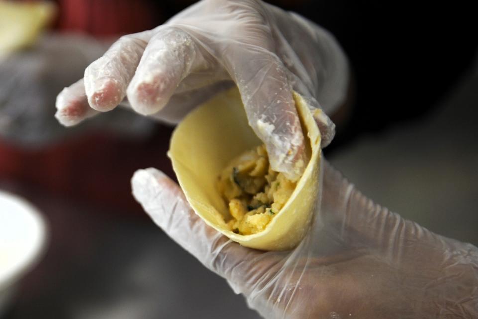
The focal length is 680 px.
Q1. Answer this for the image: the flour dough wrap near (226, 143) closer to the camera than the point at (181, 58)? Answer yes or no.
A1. no

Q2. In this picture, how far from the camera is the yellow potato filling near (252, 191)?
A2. Approximately 29.9 cm.

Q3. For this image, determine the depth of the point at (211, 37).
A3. Close to 28.8 cm.

